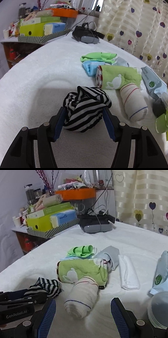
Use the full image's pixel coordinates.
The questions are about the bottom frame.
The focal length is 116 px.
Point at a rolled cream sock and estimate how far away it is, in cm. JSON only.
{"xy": [81, 299], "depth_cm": 18.4}
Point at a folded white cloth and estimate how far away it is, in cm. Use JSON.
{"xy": [128, 272], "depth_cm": 24.8}
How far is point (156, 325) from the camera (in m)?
0.118
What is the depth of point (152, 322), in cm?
12.7
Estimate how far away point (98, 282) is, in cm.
22.2
